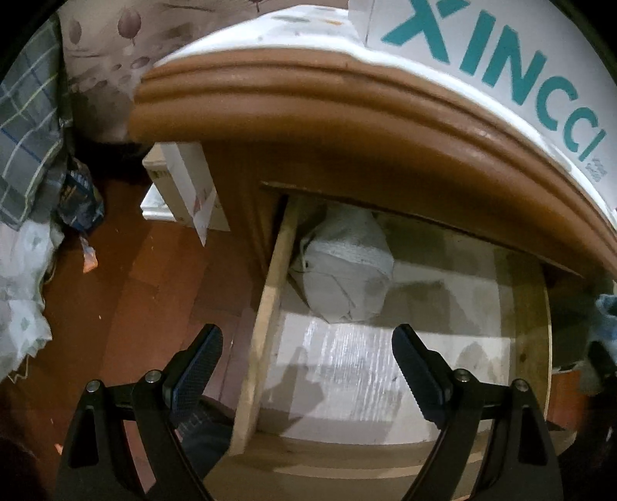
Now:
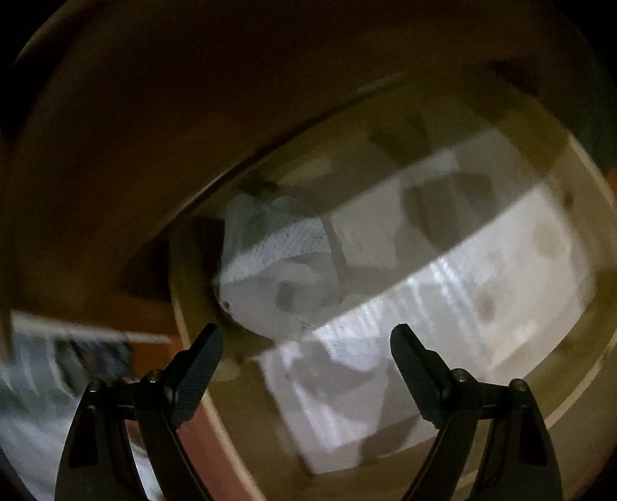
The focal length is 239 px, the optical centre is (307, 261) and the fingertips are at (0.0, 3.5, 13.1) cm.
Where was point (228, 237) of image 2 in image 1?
[334, 223]
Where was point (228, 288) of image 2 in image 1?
[322, 256]
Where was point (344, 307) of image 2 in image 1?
[369, 322]
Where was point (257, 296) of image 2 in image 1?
[338, 275]
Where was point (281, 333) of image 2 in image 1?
[322, 310]
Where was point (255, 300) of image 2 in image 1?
[332, 276]
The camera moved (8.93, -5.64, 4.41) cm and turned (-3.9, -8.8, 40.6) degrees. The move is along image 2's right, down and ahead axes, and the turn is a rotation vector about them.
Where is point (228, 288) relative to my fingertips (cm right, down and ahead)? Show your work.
Same point in image 1: (322, 256)
Lens distortion: small
Corrected for the turn = (322, 256) rotated by (3.9, 8.8, -40.6) degrees = (344, 219)
Parallax in x = 344 − 228 = 116 px
Pixels from centre = 344 − 307 = 37 px
Depth = (focal length × move right − pixels from centre × move ahead) / parallax = (239 × 8.93 − 37 × 4.41) / 116 = (2134.27 − 163.17) / 116 = 1971.1 / 116 = 17.0 cm
Right of the camera ≈ -5.9 cm
Down from the camera ≈ 2.0 cm
Offset = (right, down, depth) − fingertips = (-5.9, 2.0, 17.0) − (0.0, 3.5, 13.1) = (-5.9, -1.5, 3.9) cm
Between the fingers? no
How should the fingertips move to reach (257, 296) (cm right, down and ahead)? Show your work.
Same point in image 1: (338, 275)
Lens distortion: small
Corrected for the turn = (338, 275) rotated by (3.9, 8.8, -40.6) degrees = (370, 223)
Parallax in x = 370 − 257 = 113 px
Pixels from centre = 370 − 307 = 63 px
Depth = (focal length × move right − pixels from centre × move ahead) / parallax = (239 × 8.93 − 63 × 4.41) / 113 = (2134.27 − 277.83) / 113 = 1856.44 / 113 = 16.4 cm
Right of the camera = (x − centre x) × depth / focal length = (257 − 307) × 16.4 / 239 = -3.4 cm
Down from the camera = (y − centre y) × depth / focal length = (296 − 261) × 16.4 / 239 = 2.4 cm
Offset = (right, down, depth) − fingertips = (-3.4, 2.4, 16.4) − (0.0, 3.5, 13.1) = (-3.4, -1.1, 3.3) cm
Between the fingers? no
